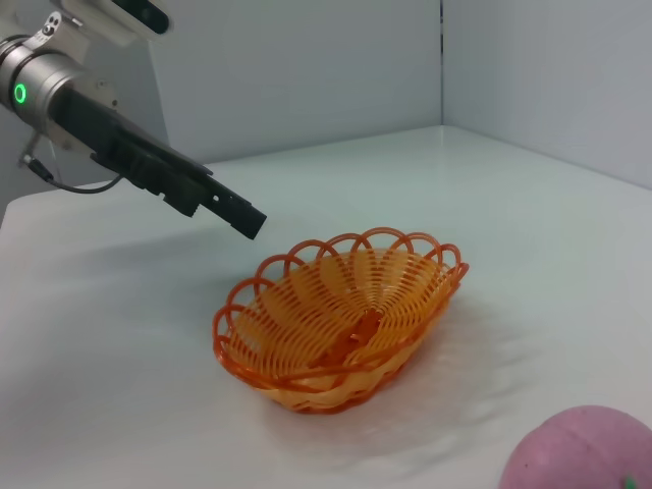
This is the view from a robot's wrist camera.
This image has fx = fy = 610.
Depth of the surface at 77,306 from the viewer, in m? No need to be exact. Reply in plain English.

In camera coordinates, the surface at 77,306 has a depth of 0.46 m.

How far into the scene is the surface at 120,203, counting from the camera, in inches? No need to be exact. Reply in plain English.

Seen from the camera, the surface at 120,203 lies at a depth of 27 in.

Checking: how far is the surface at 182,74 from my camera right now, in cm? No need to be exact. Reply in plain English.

From the lens, the surface at 182,74 is about 77 cm away.

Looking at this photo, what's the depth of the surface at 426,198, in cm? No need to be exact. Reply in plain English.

Relative to the camera, the surface at 426,198 sits at a depth of 62 cm.

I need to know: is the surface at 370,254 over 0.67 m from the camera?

No.

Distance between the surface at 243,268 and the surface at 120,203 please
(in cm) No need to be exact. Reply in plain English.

Straight-line distance, the surface at 243,268 to the surface at 120,203: 26 cm.

